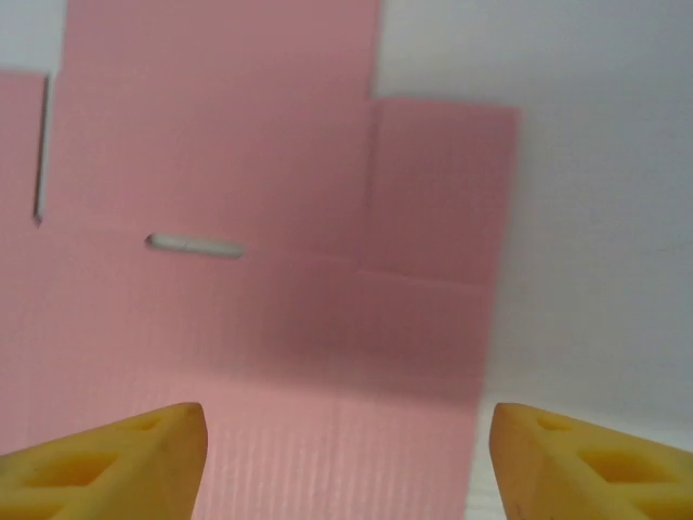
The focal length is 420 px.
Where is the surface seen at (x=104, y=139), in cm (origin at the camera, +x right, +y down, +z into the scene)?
(-7.4, -3.7, 12.8)

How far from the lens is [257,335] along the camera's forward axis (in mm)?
125

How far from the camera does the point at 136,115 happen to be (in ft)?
0.415

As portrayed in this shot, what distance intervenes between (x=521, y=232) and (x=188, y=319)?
100 mm

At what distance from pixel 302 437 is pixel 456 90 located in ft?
0.358

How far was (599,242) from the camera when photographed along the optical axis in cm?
11.5

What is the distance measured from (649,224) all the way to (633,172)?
0.015 metres

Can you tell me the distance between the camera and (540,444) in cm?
7.3

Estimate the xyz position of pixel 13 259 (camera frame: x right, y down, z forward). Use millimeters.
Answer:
(-106, 0, 132)

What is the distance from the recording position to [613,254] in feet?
0.376

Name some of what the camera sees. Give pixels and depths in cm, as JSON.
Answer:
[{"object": "narrow slit", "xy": [41, 147], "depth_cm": 13.0}]

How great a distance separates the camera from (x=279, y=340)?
0.409 feet

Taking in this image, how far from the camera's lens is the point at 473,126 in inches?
4.60

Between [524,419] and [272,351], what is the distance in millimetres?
72

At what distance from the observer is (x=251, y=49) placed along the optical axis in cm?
12.2
